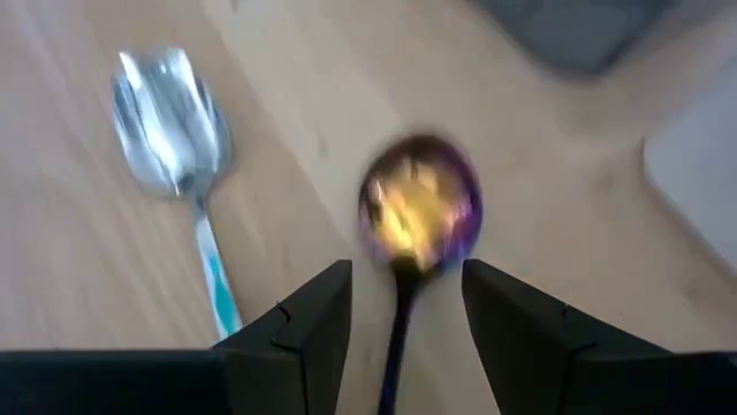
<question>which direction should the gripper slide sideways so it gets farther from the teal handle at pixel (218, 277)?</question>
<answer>right</answer>
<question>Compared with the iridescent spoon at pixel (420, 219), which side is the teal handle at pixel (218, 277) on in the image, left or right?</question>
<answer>left</answer>
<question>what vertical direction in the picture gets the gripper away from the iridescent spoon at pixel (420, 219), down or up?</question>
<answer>down</answer>
